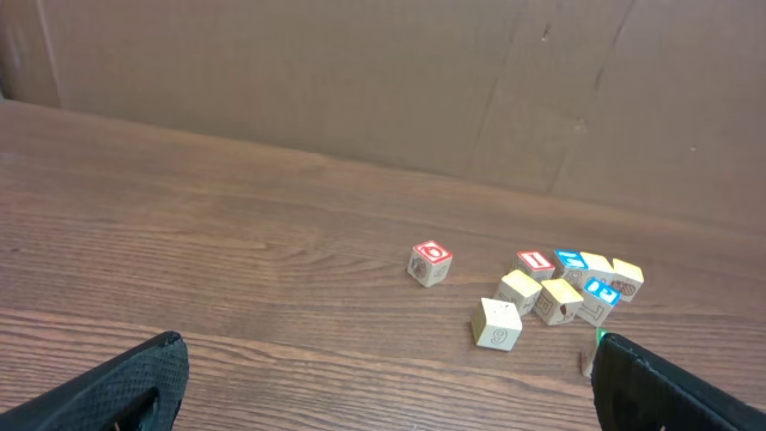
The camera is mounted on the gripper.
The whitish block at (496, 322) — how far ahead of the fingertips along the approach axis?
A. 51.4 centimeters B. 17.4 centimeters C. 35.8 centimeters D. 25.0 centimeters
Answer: B. 17.4 centimeters
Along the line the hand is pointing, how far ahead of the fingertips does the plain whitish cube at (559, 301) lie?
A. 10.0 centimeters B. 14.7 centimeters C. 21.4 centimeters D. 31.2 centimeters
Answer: C. 21.4 centimeters
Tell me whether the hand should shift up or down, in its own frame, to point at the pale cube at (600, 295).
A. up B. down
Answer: B. down
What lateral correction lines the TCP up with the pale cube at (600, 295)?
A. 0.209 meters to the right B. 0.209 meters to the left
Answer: A. 0.209 meters to the right
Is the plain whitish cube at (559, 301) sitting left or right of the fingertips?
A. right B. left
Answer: A. right
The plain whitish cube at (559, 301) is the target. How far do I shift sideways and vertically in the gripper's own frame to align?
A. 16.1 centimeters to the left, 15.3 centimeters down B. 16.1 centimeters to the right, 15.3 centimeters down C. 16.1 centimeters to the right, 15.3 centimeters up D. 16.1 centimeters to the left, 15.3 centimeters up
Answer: B. 16.1 centimeters to the right, 15.3 centimeters down
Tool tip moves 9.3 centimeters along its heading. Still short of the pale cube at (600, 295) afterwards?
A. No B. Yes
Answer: B. Yes
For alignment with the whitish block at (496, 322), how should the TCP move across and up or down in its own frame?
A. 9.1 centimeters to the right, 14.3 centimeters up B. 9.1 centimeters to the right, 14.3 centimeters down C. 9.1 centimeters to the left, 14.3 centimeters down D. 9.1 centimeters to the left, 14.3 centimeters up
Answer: B. 9.1 centimeters to the right, 14.3 centimeters down
